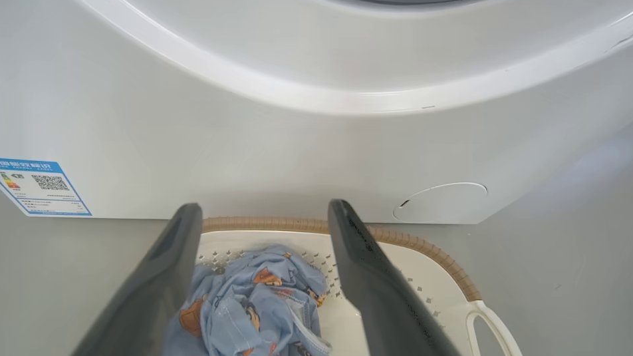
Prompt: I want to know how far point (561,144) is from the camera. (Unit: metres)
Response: The camera is 0.335 metres from point (561,144).

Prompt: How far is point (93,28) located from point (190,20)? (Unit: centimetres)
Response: 5.0 centimetres

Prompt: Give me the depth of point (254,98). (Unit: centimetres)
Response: Approximately 21.7 centimetres.

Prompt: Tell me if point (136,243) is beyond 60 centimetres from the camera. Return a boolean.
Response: False

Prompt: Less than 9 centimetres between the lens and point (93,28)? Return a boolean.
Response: False

